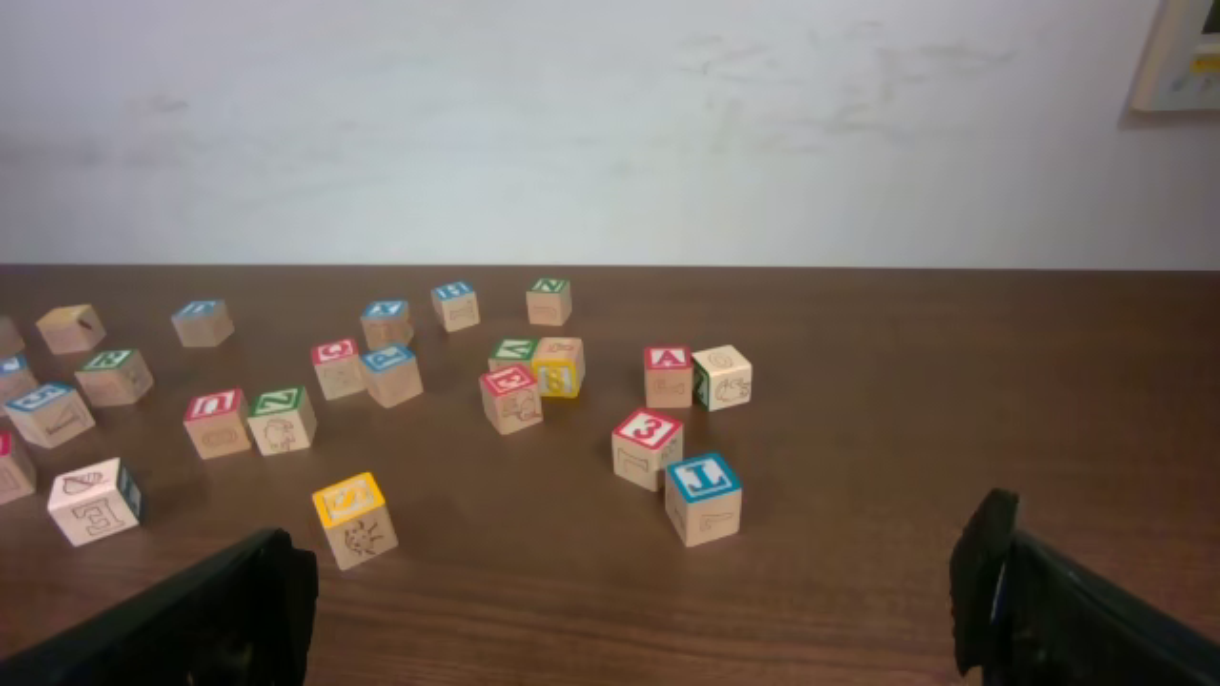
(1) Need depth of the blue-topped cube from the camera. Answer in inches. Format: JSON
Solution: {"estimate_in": 11.8}
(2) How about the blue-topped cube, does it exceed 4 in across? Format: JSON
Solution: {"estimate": false}
